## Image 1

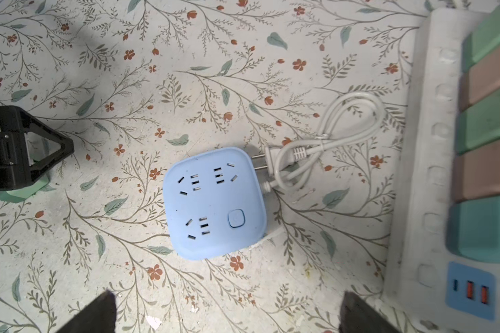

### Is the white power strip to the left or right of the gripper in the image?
Right

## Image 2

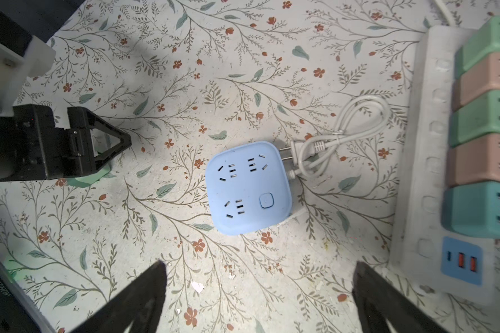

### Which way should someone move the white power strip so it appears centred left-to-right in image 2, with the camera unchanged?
Left

